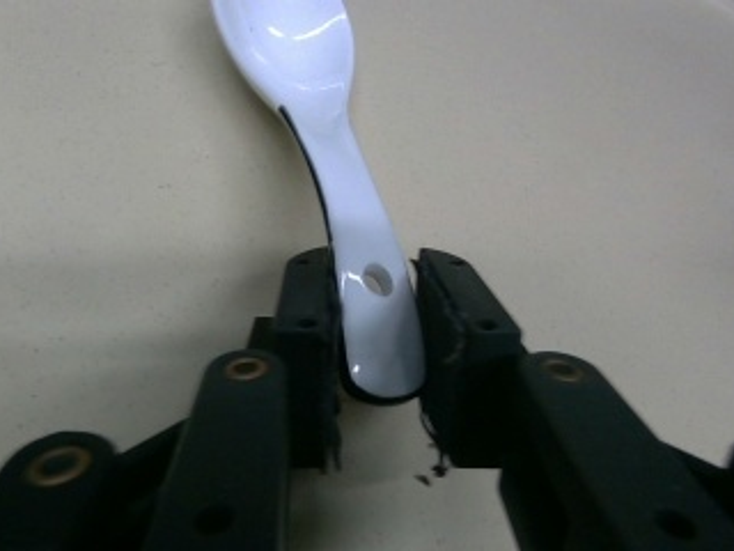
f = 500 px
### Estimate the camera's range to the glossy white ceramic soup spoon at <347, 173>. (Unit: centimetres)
Its depth is about 10.3 cm.

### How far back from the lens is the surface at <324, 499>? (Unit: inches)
3.8 in, roughly.

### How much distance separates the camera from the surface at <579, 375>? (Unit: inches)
I'd estimate 2.8 in.

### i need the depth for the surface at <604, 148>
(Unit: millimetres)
188 mm.

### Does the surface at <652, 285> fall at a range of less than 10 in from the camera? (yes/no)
yes

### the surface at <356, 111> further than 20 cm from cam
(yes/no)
no

